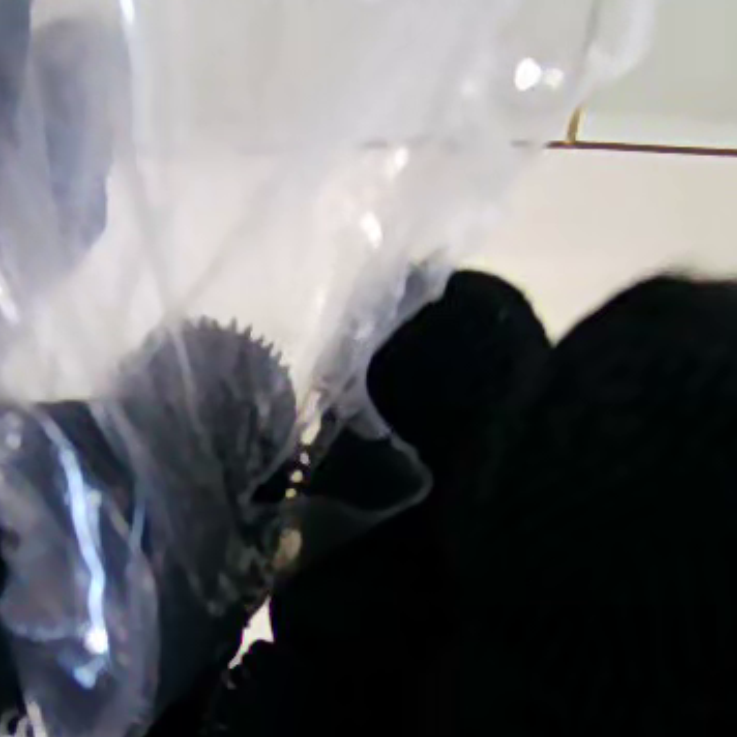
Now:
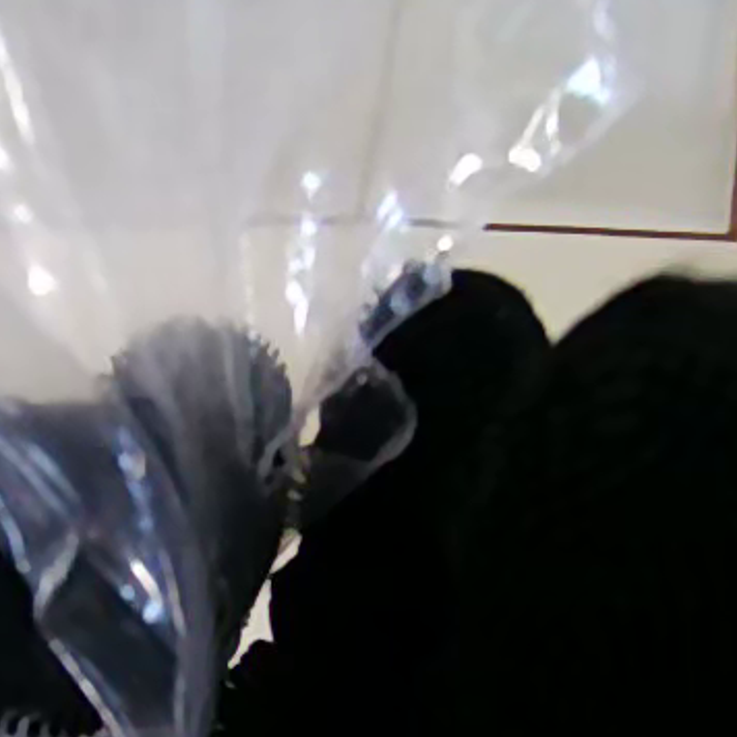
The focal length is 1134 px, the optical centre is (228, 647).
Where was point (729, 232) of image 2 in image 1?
out of view
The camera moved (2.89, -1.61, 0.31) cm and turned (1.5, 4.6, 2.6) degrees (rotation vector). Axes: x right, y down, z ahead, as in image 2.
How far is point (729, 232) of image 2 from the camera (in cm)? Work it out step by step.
In image 1: out of view, so can't triangulate
Estimated depth ~ 35.2 cm
